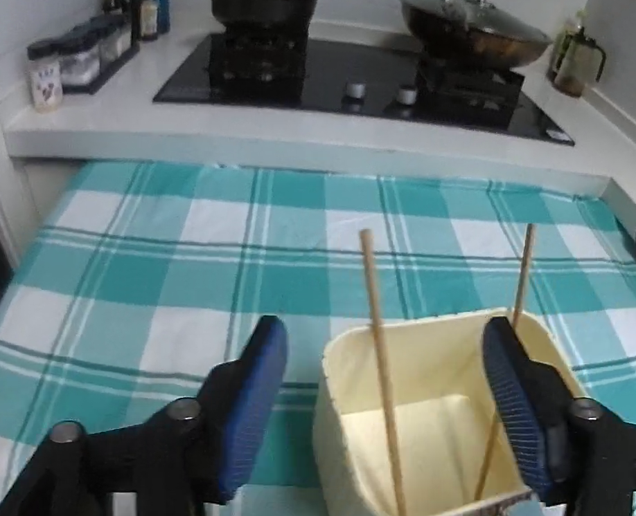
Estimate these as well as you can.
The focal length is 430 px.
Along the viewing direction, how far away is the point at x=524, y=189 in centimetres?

61.7

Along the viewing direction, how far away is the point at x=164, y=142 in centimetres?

55.6

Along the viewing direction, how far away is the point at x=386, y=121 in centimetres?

63.7

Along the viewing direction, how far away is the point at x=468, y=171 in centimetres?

59.9

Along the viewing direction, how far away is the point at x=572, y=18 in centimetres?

89.6

